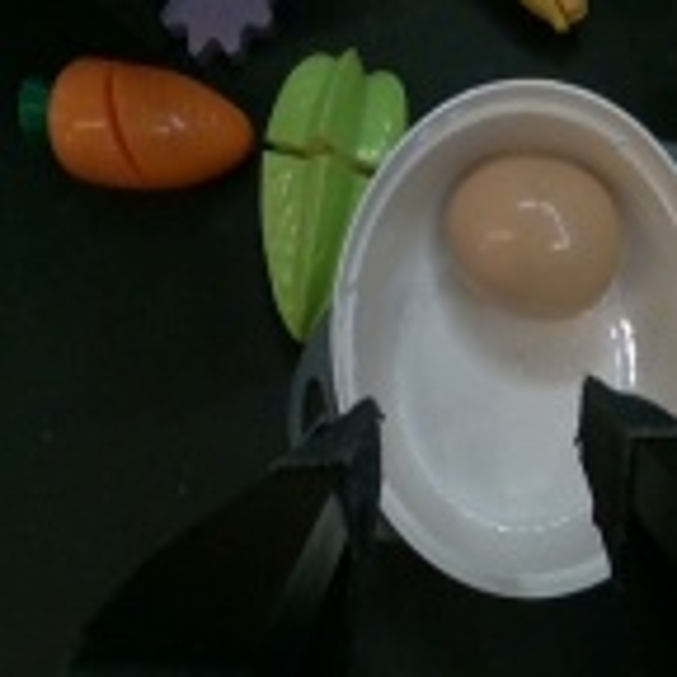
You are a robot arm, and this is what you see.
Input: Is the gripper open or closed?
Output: It's open.
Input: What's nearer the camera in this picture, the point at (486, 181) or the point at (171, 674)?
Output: point at (171, 674)
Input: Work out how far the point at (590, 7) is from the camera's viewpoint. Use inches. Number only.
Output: 10.4
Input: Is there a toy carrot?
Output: Yes, an orange one.
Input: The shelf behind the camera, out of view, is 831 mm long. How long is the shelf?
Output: The shelf is 831 mm long.
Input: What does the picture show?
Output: A gripper reaches over a white oval dish holding a brown egg, with a toy carrot and a green toy fruit or vegetable beside it on a dark surface.
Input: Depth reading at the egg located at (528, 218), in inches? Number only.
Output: 8.9
